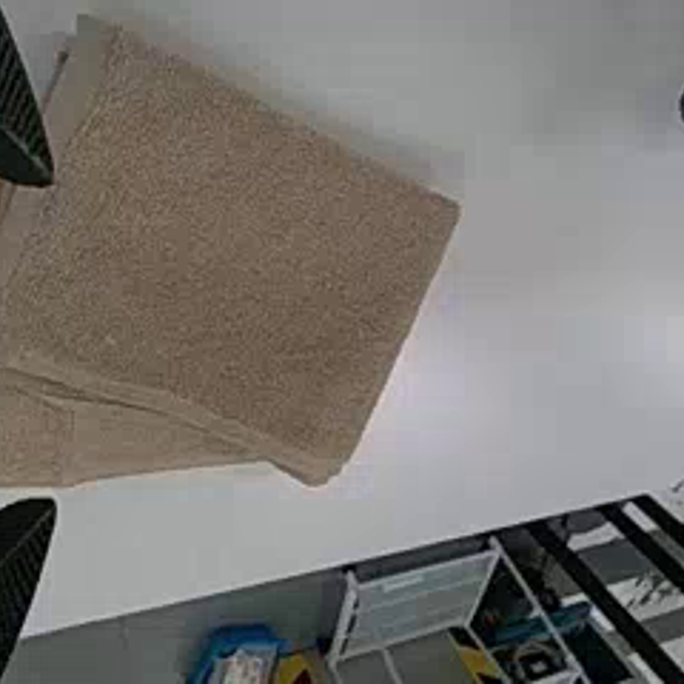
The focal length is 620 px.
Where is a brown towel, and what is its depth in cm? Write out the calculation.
Pixel: (203, 277)
Edges: (16, 191), (393, 352)
Apparent size = sqrt((393 - 16)**2 + (352 - 191)**2) = 410 px
Real size ~ 19.7 cm
Distance = focal length * real size / apparent size = 620 * 19.7 / 410 = 29.8 cm
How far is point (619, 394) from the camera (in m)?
0.493
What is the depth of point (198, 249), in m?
0.283
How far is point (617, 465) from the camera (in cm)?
54.4
